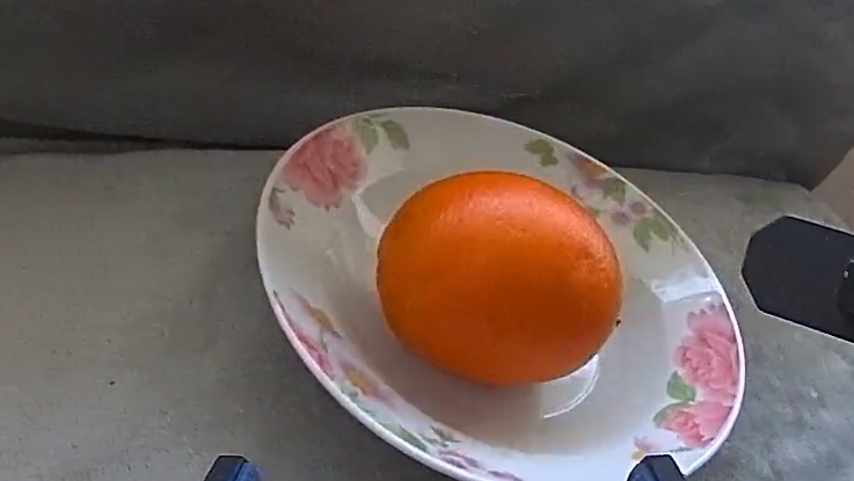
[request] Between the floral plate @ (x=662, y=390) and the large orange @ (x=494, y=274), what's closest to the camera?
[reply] The large orange, by the look of it.
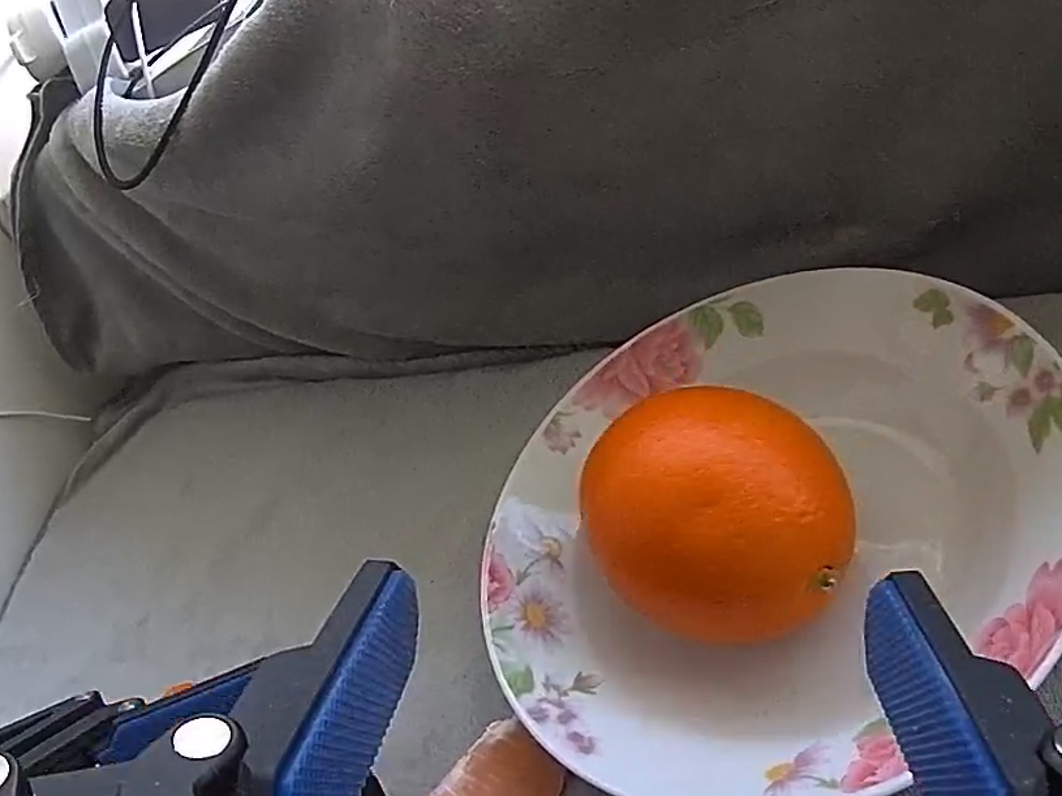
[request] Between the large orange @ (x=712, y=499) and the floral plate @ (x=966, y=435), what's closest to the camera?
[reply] The large orange, by the look of it.
